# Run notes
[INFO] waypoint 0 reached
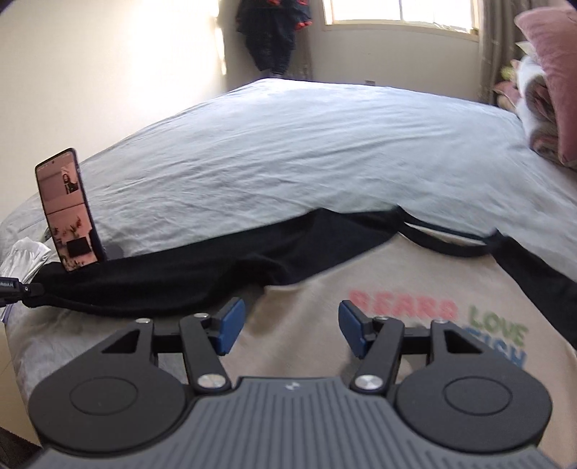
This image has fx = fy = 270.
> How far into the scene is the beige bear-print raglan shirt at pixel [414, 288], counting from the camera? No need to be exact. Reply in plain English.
The z-distance from the camera to the beige bear-print raglan shirt at pixel [414, 288] is 26cm.
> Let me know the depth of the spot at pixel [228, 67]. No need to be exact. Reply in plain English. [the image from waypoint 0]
The range from the camera to the spot at pixel [228, 67] is 200cm.
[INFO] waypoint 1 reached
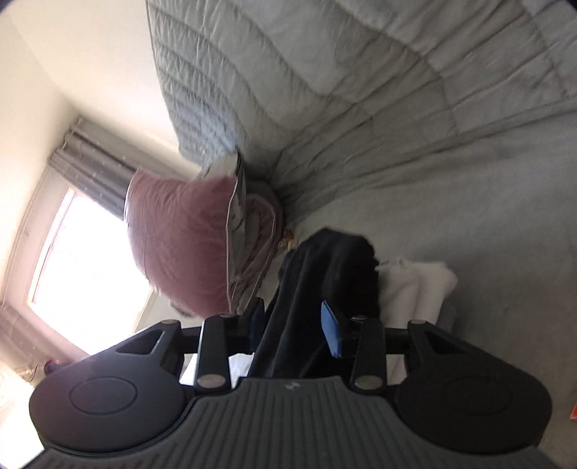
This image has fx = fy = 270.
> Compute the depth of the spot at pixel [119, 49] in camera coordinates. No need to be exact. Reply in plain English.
The camera is separated from the spot at pixel [119, 49] by 67cm.
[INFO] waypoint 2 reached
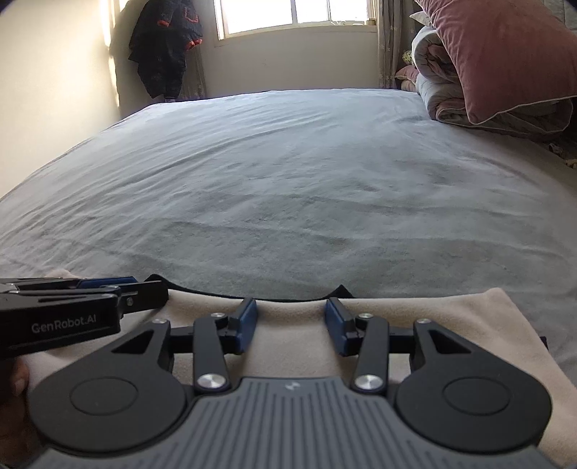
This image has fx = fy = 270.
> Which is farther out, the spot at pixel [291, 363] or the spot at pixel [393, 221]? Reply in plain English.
Comparing the spot at pixel [393, 221] and the spot at pixel [291, 363], the more distant object is the spot at pixel [393, 221].
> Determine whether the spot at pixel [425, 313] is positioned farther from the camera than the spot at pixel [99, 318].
Yes
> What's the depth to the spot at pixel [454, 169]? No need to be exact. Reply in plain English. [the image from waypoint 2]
The spot at pixel [454, 169] appears at a camera distance of 32cm.
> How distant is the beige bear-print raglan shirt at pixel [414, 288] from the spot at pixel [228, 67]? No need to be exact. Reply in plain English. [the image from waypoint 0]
Taking depth into account, the spot at pixel [228, 67] and the beige bear-print raglan shirt at pixel [414, 288] are 246cm apart.
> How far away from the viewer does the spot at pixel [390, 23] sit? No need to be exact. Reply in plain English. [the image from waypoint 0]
The distance from the camera to the spot at pixel [390, 23] is 164cm.
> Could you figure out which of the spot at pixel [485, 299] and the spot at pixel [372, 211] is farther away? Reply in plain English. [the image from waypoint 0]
Of the spot at pixel [485, 299] and the spot at pixel [372, 211], the one farther from the camera is the spot at pixel [372, 211].
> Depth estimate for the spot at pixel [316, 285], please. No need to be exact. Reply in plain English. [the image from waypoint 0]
The spot at pixel [316, 285] sits 27cm from the camera.
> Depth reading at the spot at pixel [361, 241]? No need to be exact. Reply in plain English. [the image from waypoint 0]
In camera coordinates, the spot at pixel [361, 241] has a depth of 32cm.
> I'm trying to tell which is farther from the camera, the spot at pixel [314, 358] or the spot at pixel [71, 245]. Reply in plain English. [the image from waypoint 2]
Of the spot at pixel [314, 358] and the spot at pixel [71, 245], the one sitting further away is the spot at pixel [71, 245].
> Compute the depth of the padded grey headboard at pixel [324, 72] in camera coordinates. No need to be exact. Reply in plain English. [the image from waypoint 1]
In camera coordinates, the padded grey headboard at pixel [324, 72] has a depth of 30cm.
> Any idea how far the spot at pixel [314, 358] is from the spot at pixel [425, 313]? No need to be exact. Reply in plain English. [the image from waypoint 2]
The direct distance between the spot at pixel [314, 358] and the spot at pixel [425, 313] works out to 6cm.
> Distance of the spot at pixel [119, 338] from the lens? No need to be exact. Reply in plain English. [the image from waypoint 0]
From the look of it, the spot at pixel [119, 338] is 7cm from the camera.
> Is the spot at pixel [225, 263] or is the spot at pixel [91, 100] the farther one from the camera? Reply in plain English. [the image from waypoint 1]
Between the spot at pixel [225, 263] and the spot at pixel [91, 100], the more distant from the lens is the spot at pixel [91, 100].
